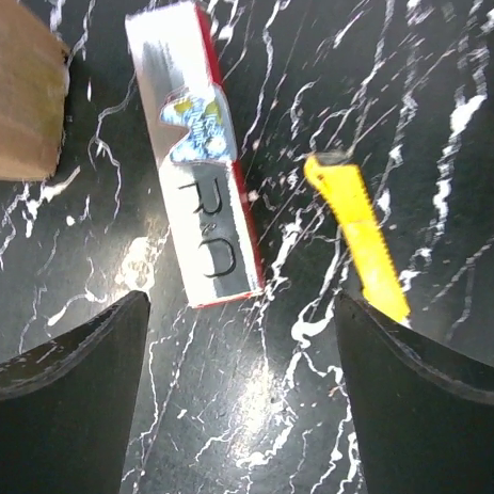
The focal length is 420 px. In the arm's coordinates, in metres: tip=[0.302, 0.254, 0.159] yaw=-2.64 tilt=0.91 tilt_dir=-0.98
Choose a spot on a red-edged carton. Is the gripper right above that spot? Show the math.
Red-edged carton: at (202, 192)
Going straight down, the gripper lands at: (270, 283)
Offset right in the image ≈ -0.039 m
Offset up in the image ≈ 0.059 m
Image right, in the arm's axes = (cos(yaw), sin(yaw)) = (cos(-2.64), sin(-2.64)) = (-0.877, -0.481)
Image up, in the arm's axes = (-sin(yaw), cos(yaw)) = (0.481, -0.877)
Move = offset right × image right + offset up × image up = -0.039 × (-0.877, -0.481) + 0.059 × (0.481, -0.877) = (0.063, -0.033) m
New position = tip + move = (0.302, 0.254) + (0.063, -0.033) = (0.365, 0.221) m
Distance to move = √(0.063² + (-0.033)²) = 0.071 m
Lined up (within 0.02 m)? 0.071 ≥ 0.02, so no
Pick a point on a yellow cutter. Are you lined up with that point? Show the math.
Yellow cutter: at (362, 235)
Going straight down, the gripper lands at: (270, 283)
Offset right in the image ≈ 0.063 m
Offset up in the image ≈ 0.033 m
Image right, in the arm's axes = (cos(yaw), sin(yaw)) = (cos(-2.64), sin(-2.64)) = (-0.877, -0.481)
Image up, in the arm's axes = (-sin(yaw), cos(yaw)) = (0.481, -0.877)
Move = offset right × image right + offset up × image up = 0.063 × (-0.877, -0.481) + 0.033 × (0.481, -0.877) = (-0.039, -0.059) m
New position = tip + move = (0.302, 0.254) + (-0.039, -0.059) = (0.263, 0.195) m
Distance to move = √((-0.039)² + (-0.059)²) = 0.071 m
Lined up (within 0.02 m)? 0.071 ≥ 0.02, so no
